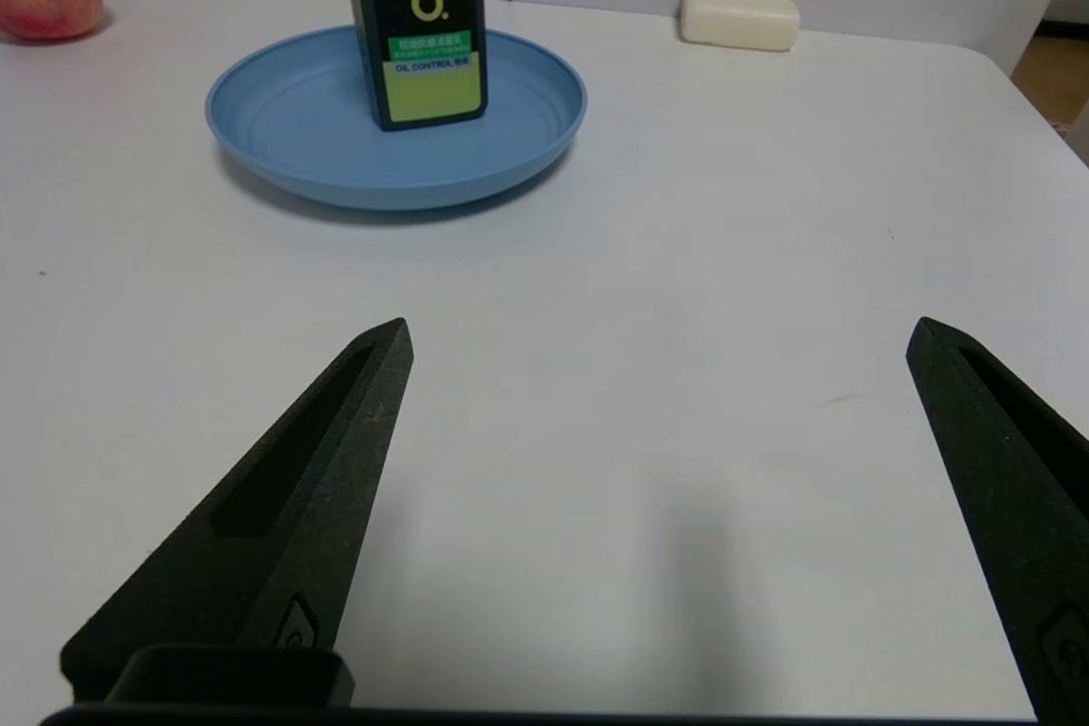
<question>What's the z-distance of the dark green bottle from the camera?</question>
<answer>34.8 centimeters.</answer>
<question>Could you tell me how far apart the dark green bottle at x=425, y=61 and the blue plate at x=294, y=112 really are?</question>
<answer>9.0 centimeters.</answer>
